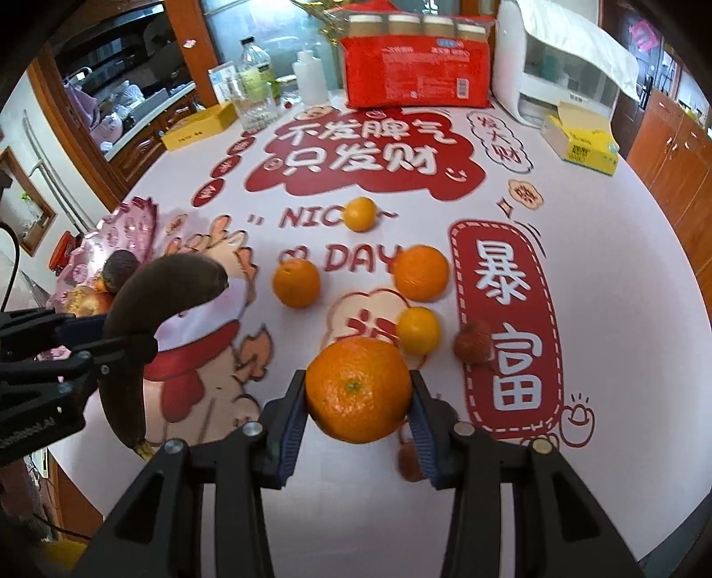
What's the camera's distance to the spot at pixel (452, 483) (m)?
0.064 m.
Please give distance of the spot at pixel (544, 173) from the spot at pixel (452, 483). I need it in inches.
16.4 in.
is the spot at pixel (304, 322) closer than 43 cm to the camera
Yes.
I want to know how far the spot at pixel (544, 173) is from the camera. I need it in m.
0.293 m.
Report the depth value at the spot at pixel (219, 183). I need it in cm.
34.3 cm.
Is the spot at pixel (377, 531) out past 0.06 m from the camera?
Yes.
